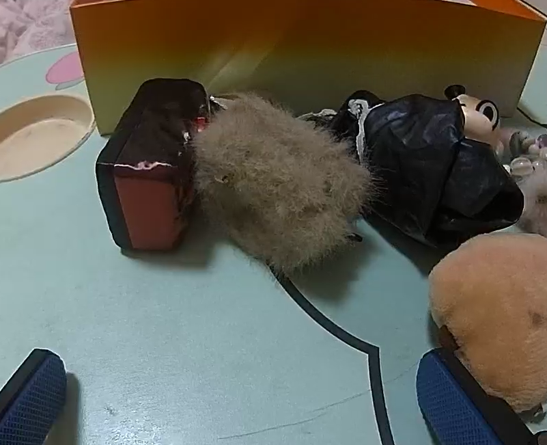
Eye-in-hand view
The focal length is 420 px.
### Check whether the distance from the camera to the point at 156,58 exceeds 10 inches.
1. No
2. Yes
1

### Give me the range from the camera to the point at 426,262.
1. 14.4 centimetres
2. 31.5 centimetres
1

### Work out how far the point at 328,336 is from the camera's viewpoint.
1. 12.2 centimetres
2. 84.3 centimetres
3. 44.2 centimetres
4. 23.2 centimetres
1

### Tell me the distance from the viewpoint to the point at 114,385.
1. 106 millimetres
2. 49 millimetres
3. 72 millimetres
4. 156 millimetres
1

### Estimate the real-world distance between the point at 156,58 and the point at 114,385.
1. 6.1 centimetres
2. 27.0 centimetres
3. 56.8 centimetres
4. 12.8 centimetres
4

